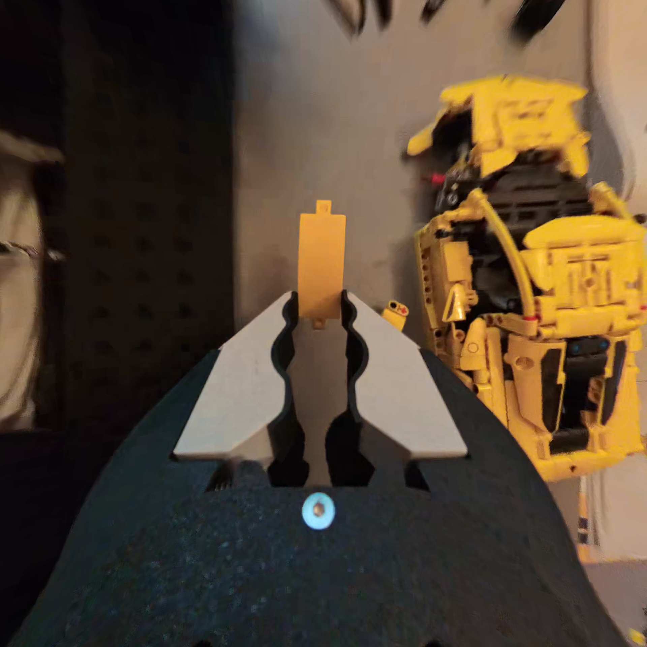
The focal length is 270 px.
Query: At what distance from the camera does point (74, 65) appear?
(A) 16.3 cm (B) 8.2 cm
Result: (A) 16.3 cm
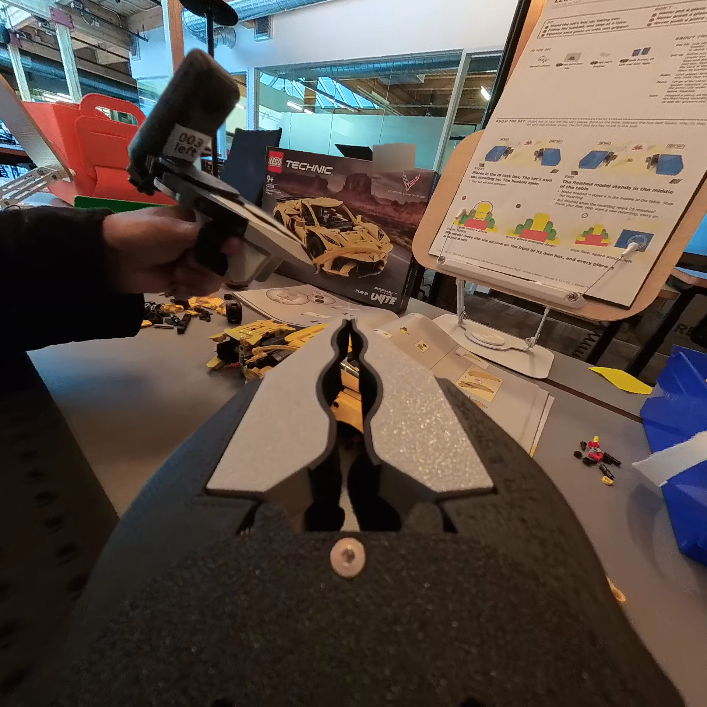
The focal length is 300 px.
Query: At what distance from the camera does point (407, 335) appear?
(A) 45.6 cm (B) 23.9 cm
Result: (A) 45.6 cm
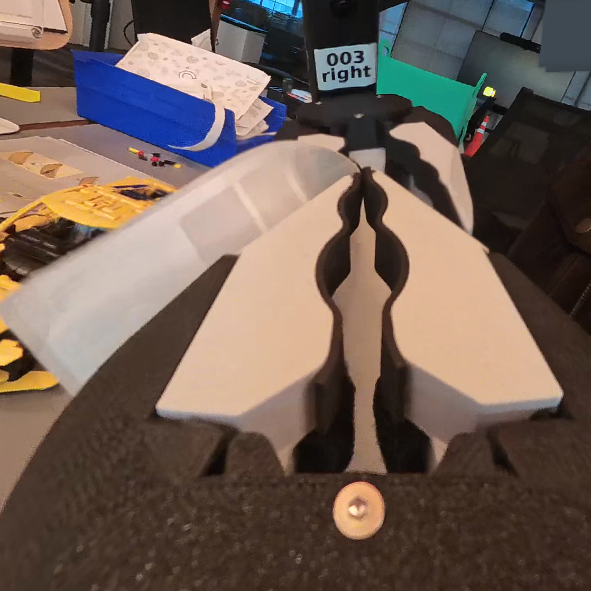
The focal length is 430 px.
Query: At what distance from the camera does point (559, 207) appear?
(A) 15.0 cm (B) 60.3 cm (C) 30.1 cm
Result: (C) 30.1 cm
